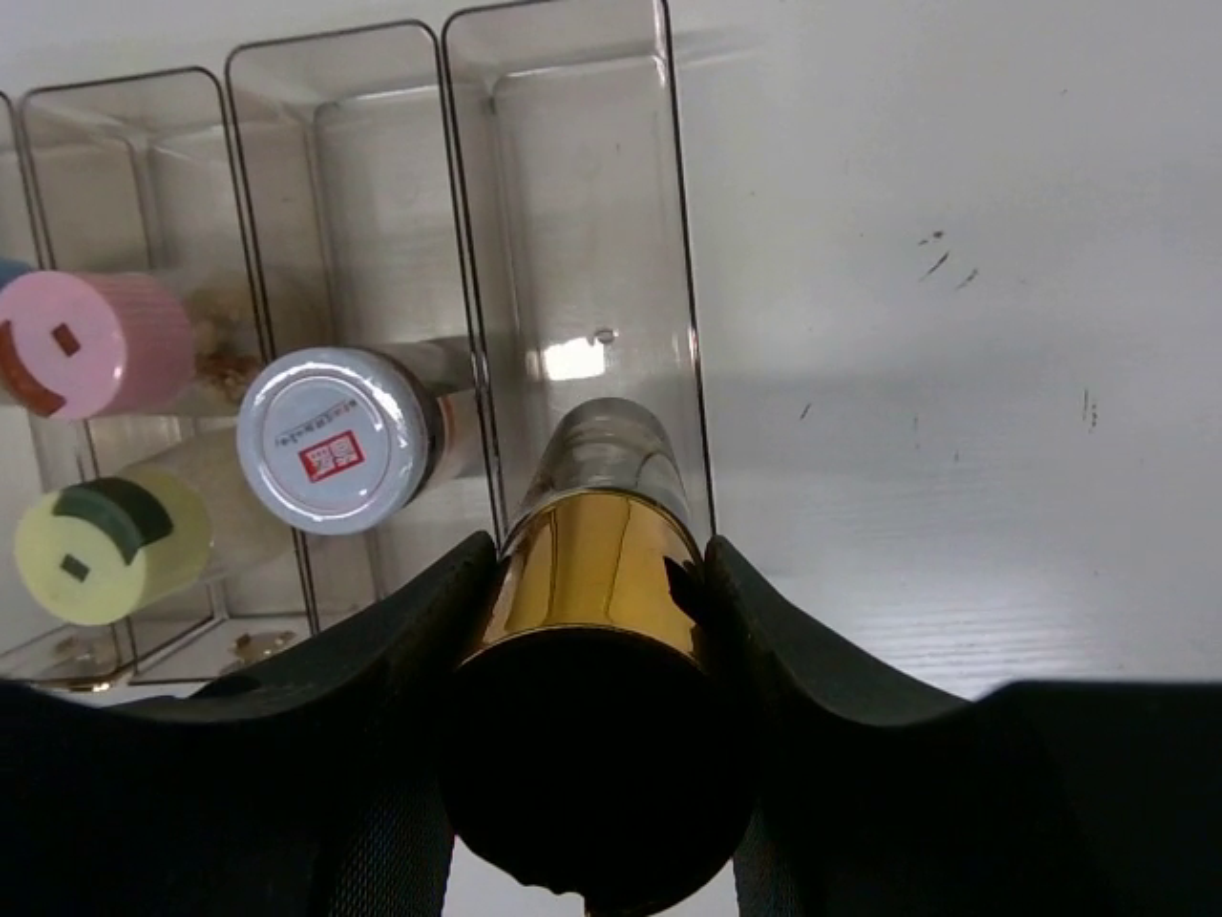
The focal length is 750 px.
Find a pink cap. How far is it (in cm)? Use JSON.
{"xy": [96, 344], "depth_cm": 22.6}
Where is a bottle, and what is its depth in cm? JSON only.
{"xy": [172, 524], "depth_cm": 24.9}
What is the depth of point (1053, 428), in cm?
31.5
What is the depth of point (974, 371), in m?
0.314
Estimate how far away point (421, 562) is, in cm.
34.6
